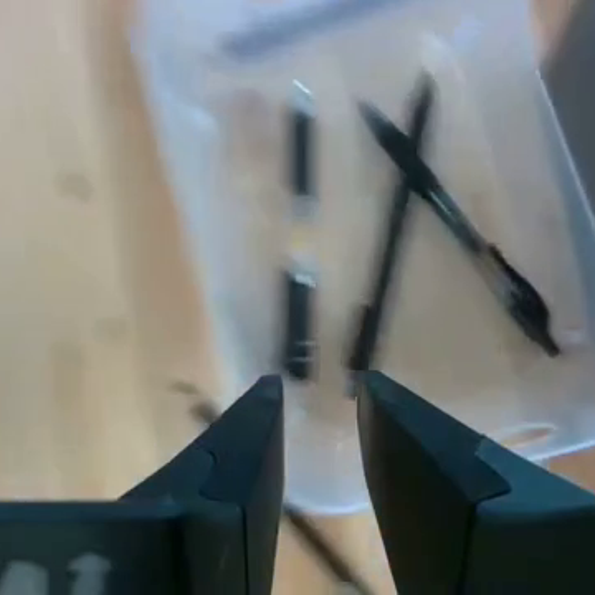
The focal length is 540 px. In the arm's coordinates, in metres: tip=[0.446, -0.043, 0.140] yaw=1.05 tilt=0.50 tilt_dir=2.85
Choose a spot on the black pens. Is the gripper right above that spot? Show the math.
Black pens: at (456, 212)
Spot straight below the gripper: (330, 383)
Error right in the image ≈ 0.061 m
Error up in the image ≈ 0.080 m
Image right, in the arm's axes = (cos(yaw), sin(yaw)) = (cos(1.05), sin(1.05)) = (0.498, 0.867)
Image up, in the arm's axes = (-sin(yaw), cos(yaw)) = (-0.867, 0.498)
Move = error right × image right + error up × image up = 0.061 × (0.498, 0.867) + 0.080 × (-0.867, 0.498) = (-0.039, 0.093) m
New position = tip + move = (0.446, -0.043) + (-0.039, 0.093) = (0.407, 0.050) m
Length of the move = √((-0.039)² + 0.093²) = 0.101 m
Lined up (within 0.02 m)? 0.101 ≥ 0.02, so no
